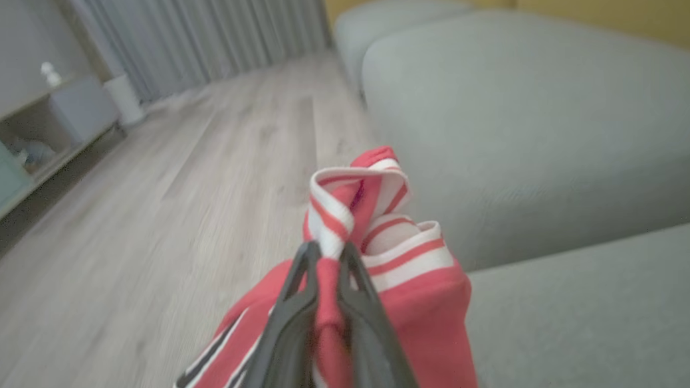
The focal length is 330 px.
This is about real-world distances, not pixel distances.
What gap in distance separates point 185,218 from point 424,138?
101.8 centimetres

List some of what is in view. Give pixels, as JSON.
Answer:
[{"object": "garment", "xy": [424, 304]}]

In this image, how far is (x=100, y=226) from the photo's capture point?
136.0 cm

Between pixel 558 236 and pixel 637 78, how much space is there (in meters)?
0.335

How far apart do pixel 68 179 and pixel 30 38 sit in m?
1.086

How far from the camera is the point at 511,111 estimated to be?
0.559 metres

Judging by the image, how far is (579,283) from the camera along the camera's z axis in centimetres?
26.9

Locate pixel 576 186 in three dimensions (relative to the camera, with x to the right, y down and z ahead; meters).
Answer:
(0.291, -0.009, 0.422)

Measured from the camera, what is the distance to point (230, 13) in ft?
10.148

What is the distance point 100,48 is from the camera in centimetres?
267.1

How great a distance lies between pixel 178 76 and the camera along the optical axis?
10.799 feet

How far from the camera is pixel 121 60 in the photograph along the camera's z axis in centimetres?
314.6

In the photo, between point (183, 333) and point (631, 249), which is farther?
point (183, 333)

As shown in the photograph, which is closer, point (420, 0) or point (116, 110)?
point (420, 0)

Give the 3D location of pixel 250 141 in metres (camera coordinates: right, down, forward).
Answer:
(-0.514, -0.286, 1.768)

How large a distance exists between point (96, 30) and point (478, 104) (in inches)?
145.44

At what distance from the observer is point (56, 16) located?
2.448 m

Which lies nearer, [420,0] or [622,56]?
[622,56]
